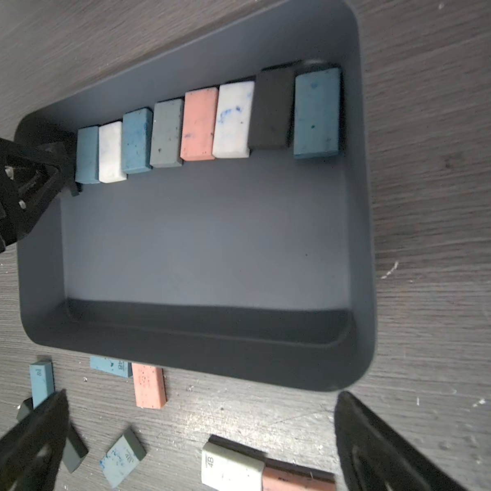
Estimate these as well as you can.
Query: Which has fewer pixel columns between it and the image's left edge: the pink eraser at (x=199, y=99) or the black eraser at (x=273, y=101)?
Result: the pink eraser
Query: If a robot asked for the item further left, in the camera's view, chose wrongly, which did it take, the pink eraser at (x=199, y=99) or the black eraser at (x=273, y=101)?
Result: the black eraser
